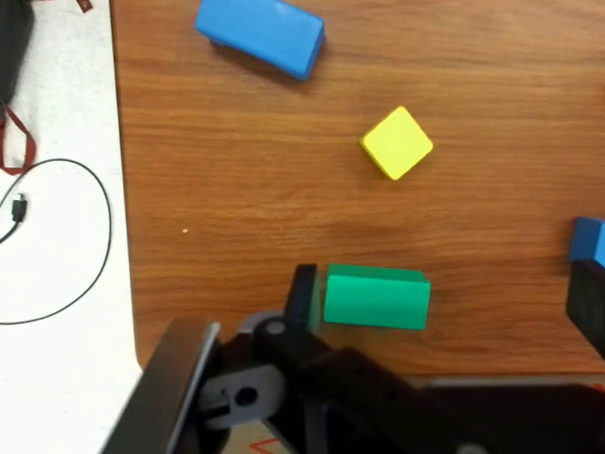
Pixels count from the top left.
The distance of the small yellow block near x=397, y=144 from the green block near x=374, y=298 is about 0.084 m.
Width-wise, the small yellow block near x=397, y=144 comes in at 0.031 m.
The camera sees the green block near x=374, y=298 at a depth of 0.250 m.
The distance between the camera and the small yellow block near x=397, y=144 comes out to 0.246 m.
